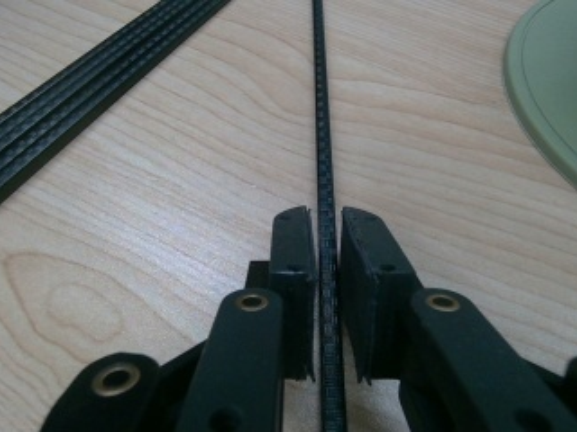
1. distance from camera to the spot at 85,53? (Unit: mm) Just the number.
162
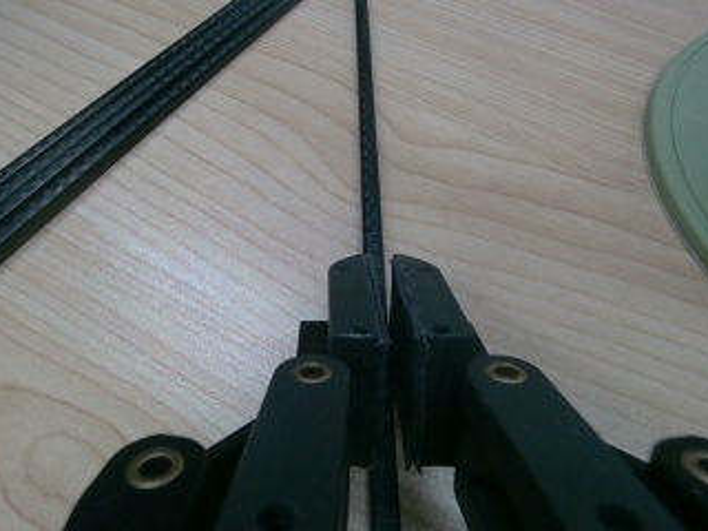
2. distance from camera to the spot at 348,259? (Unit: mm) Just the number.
108
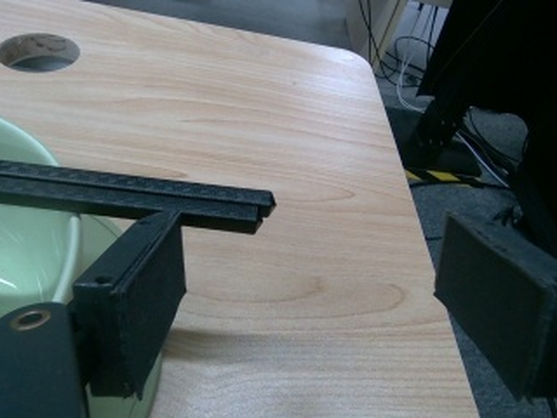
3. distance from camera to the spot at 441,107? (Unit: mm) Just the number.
1173
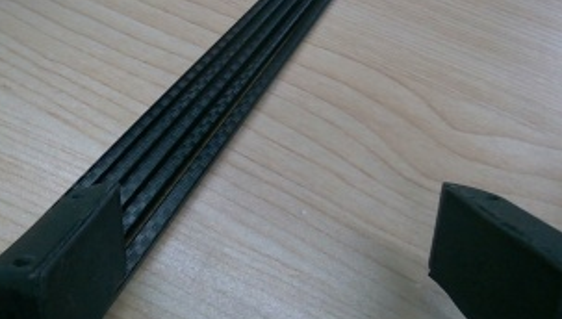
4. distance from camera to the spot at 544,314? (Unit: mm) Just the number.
66
